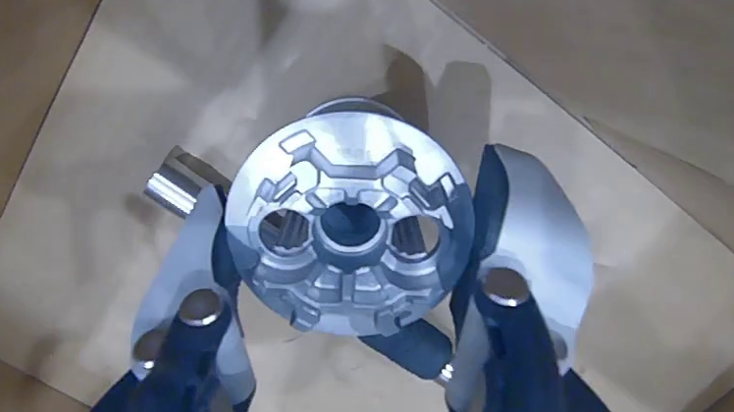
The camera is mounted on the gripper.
the round silver metal wheel broader than 1 inch
(yes/no) -> Yes
Please tell me the depth of the small metal cylinder as seen from the camera. I need it in inches. Digits only. -> 6
